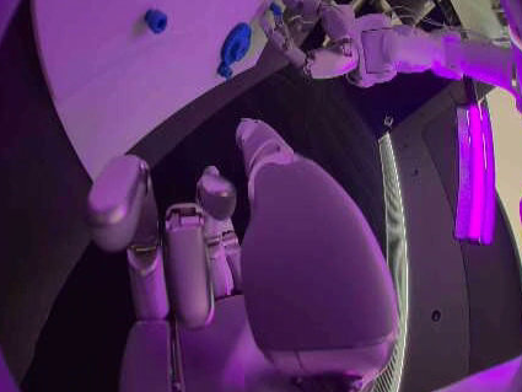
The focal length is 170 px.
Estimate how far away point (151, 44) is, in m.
0.10
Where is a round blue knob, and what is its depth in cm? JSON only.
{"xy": [235, 42], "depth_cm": 20.1}
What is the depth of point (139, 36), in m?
0.09
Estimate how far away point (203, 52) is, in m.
0.17
